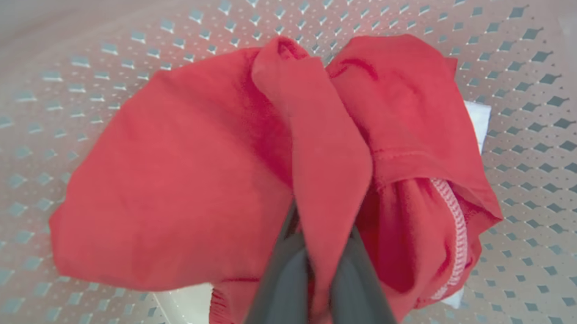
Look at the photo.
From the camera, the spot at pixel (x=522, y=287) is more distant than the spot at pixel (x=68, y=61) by three centimetres.
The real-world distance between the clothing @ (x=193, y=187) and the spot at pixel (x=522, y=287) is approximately twenty centimetres.
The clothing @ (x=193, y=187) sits seventeen centimetres from the camera.
